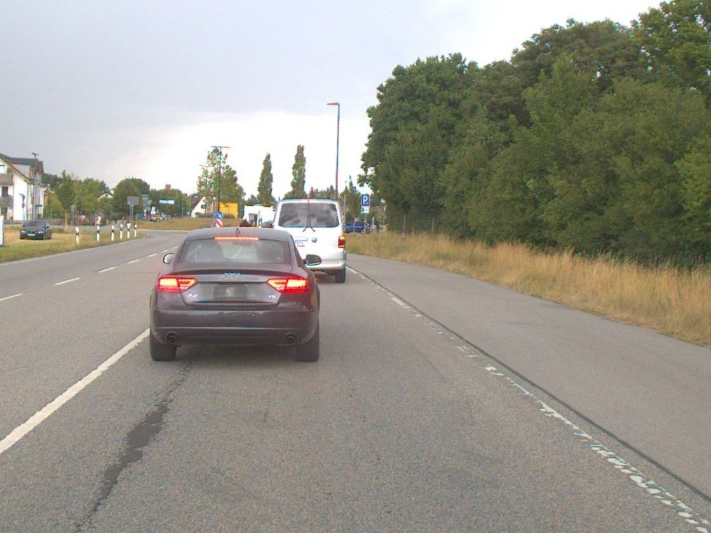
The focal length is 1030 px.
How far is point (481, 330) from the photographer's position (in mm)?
14957

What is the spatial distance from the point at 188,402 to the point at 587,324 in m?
9.65

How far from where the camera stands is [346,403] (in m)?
8.64

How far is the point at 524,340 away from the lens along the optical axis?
45.0 ft

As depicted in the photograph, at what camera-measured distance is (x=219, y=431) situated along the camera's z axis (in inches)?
293

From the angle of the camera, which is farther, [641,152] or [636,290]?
[641,152]

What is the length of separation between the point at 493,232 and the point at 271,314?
33.1m

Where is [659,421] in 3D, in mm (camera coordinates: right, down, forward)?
(2380, 1153, 8247)

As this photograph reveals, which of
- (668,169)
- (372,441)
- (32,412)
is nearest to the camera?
(372,441)

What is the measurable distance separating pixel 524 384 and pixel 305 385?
207cm

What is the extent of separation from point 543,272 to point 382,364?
54.5 ft

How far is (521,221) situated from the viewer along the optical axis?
3931 cm

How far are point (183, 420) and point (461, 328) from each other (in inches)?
299

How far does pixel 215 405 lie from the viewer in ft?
28.2

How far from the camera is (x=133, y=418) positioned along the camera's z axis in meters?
7.85

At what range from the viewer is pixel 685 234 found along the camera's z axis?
92.0 feet

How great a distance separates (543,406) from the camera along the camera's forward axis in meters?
8.68

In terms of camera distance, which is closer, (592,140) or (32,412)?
(32,412)

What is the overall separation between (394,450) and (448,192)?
4439 centimetres

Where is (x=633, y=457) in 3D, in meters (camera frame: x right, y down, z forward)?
(1.83, 1.20, 6.97)

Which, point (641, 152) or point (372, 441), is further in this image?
point (641, 152)

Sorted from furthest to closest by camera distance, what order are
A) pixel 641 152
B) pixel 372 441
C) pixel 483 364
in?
pixel 641 152 > pixel 483 364 > pixel 372 441

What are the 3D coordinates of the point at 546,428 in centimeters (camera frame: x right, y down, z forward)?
(142, 115, 779)
